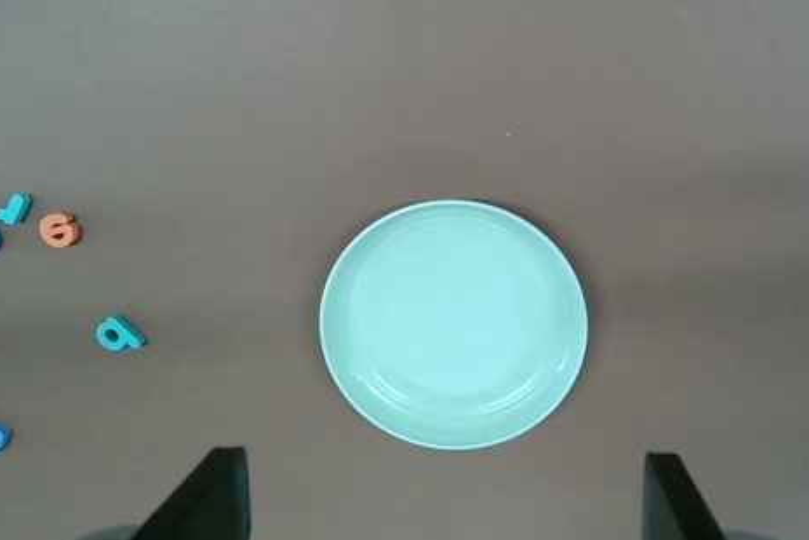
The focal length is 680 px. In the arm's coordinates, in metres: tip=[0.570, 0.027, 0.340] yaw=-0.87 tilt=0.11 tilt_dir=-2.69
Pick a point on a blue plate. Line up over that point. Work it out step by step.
Blue plate: at (454, 323)
Spot straight below the gripper: (489, 205)
Gap right in the picture ≈ -0.027 m
Gap up in the picture ≈ -0.096 m
Picture right, in the arm's axes = (cos(yaw), sin(yaw)) = (cos(-0.87), sin(-0.87)) = (0.645, -0.764)
Picture up, in the arm's axes = (-sin(yaw), cos(yaw)) = (0.764, 0.645)
Move = gap right × picture right + gap up × picture up = -0.027 × (0.645, -0.764) + (-0.096) × (0.764, 0.645) = (-0.091, -0.041) m
Goal = tip + move = (0.570, 0.027) + (-0.091, -0.041) = (0.479, -0.014) m
Distance to move = √((-0.091)² + (-0.041)²) = 0.100 m
Lined up to begin with (within 0.02 m)? 0.100 ≥ 0.02, so no
